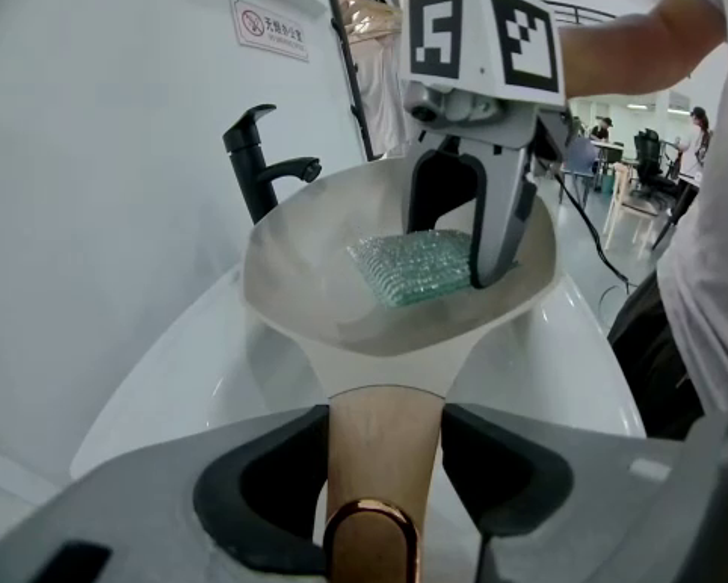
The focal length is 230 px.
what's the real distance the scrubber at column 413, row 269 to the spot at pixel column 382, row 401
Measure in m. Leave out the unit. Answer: 0.081
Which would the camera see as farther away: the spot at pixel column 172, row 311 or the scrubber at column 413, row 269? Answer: spot at pixel column 172, row 311
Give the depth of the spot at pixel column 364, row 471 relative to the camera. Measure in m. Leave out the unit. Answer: 0.073
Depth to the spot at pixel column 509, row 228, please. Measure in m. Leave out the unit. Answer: 0.122
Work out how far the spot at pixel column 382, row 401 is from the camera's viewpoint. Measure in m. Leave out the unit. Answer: 0.096
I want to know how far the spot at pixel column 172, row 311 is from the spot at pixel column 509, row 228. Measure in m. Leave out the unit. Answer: 0.382
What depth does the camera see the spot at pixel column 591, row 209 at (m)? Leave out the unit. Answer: 1.963
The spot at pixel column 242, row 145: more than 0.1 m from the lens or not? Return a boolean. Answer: True
